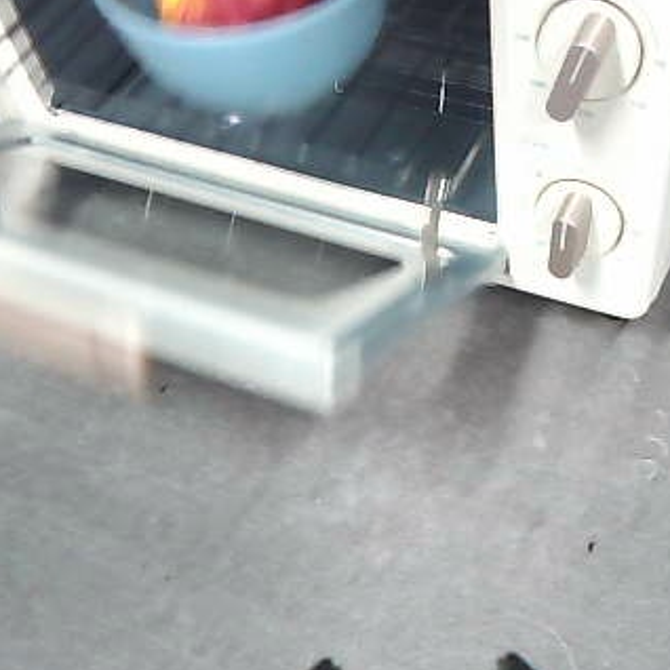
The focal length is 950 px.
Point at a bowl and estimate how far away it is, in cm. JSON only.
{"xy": [264, 68], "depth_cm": 39.8}
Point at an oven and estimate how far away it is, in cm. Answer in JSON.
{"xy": [531, 127], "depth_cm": 35.2}
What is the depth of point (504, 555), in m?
0.389
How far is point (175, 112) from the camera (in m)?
0.450
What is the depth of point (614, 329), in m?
0.448
